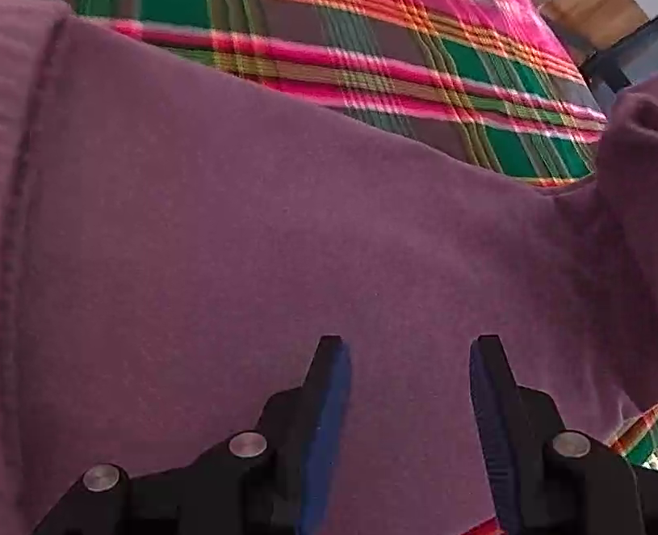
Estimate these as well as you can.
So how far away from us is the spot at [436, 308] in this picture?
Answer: 18.1 cm
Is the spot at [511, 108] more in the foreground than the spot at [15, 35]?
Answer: No
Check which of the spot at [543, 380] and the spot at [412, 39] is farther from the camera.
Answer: The spot at [412, 39]
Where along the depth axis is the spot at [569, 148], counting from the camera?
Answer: 33.4 cm
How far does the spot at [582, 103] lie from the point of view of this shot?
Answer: 39.1 cm
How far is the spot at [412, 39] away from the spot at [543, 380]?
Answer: 21.8 cm
